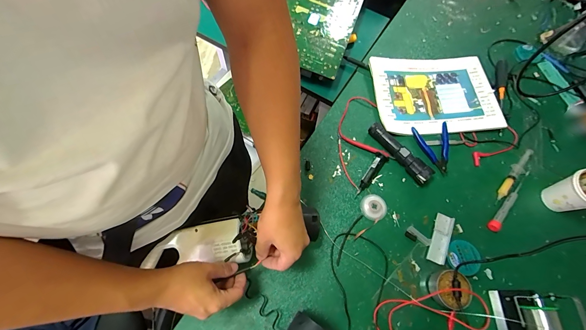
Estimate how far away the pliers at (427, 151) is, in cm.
61.7
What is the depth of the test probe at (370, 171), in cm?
58.0
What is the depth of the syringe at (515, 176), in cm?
59.6
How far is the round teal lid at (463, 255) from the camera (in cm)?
52.1
